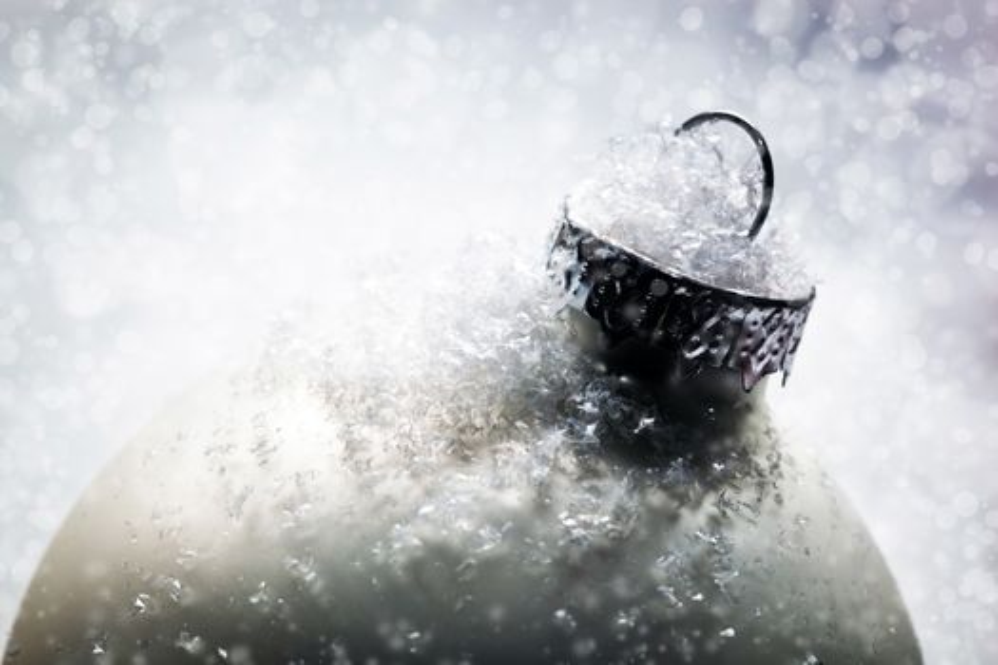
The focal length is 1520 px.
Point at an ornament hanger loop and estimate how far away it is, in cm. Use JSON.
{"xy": [761, 158], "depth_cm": 12.6}
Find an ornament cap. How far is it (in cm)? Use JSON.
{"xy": [681, 297], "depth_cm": 11.8}
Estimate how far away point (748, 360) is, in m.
0.123
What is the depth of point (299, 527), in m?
0.112
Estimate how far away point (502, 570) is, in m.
0.110
